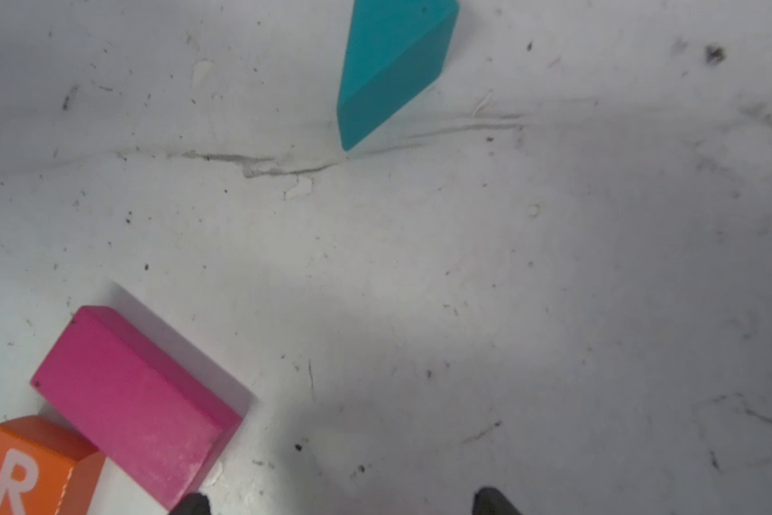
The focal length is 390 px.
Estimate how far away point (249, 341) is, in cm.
13.0
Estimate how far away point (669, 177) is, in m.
0.120
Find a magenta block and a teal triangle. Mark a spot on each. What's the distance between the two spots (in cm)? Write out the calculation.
Magenta block: at (109, 380), depth ≈ 11.9 cm
Teal triangle: at (407, 7), depth ≈ 10.2 cm
Difference in the image plane ≈ 13.0 cm
Depth difference = 11.9 − 10.2 = 1.7 cm
Total distance = √(difference in the image plane² + depth difference²) = √(13.0² + 1.7²) = 13.1 cm
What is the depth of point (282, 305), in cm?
13.0
